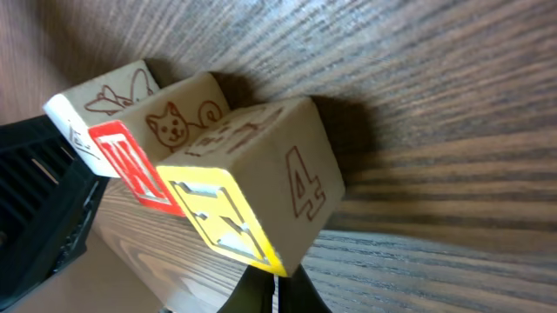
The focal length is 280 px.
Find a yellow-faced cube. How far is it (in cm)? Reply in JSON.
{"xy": [252, 178], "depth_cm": 5.3}
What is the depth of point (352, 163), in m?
0.071
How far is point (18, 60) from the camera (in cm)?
18.2
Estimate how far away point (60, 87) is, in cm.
16.5
